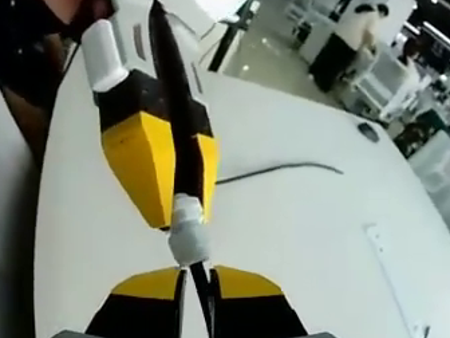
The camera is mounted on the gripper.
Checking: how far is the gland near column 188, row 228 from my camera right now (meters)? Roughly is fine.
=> About 0.11 m.
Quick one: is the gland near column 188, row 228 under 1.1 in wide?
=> Yes.
